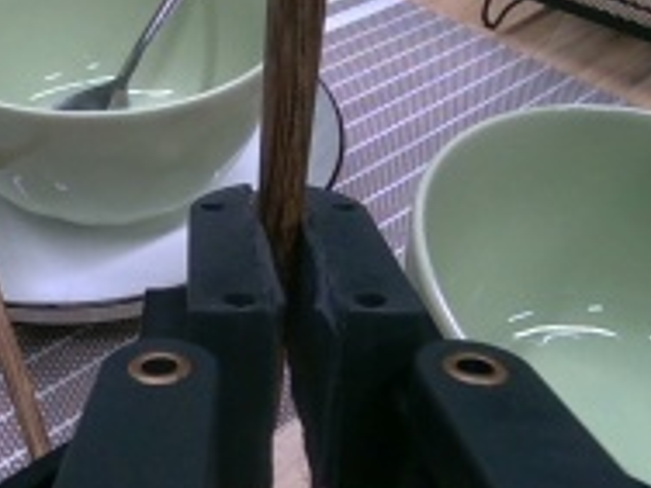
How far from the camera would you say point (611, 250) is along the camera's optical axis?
0.208m

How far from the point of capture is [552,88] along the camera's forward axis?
0.371m

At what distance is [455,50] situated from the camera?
388 mm

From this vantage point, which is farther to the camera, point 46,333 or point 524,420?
point 46,333

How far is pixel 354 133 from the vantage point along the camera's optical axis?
32.2 cm

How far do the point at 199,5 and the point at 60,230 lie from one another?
99 millimetres

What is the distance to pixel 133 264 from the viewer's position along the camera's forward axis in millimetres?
238

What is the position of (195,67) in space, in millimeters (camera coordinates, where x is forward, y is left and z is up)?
(282, 50, 68)

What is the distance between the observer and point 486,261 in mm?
195

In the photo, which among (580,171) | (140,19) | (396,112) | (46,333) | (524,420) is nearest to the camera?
(524,420)

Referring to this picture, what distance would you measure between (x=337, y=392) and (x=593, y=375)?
14.9 cm

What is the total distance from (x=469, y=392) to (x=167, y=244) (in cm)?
18.9

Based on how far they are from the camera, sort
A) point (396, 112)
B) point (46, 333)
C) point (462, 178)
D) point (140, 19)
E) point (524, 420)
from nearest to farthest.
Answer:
point (524, 420) → point (462, 178) → point (46, 333) → point (140, 19) → point (396, 112)

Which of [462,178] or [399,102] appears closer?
[462,178]

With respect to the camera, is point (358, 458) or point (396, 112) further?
point (396, 112)

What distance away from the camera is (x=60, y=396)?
208mm

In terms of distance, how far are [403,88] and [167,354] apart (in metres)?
0.300

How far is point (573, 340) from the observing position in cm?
21.2

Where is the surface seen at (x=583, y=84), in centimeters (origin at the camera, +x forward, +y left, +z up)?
(37.8, -12.0, 7.6)

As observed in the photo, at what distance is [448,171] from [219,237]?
0.089m

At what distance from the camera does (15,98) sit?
0.852 feet

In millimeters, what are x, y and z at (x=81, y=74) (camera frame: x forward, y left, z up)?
(277, 94, 66)

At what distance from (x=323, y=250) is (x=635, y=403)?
0.480 ft
